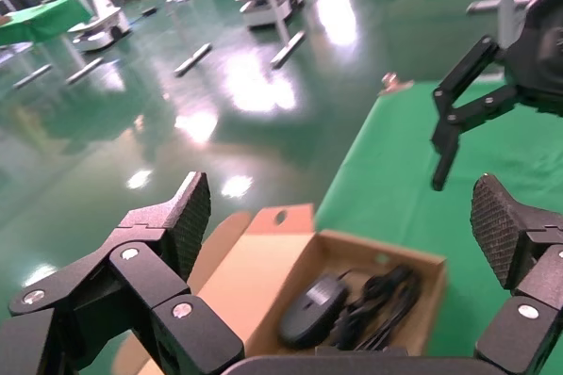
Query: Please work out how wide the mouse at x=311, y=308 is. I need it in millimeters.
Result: Around 55 mm
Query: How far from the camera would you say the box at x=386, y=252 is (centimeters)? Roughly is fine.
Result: Around 51 cm
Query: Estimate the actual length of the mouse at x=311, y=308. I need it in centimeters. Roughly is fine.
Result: Around 10 cm
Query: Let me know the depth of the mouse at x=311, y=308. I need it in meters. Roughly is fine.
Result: Around 0.50 m
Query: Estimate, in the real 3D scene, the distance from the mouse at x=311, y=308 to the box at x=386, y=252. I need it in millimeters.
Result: Around 115 mm
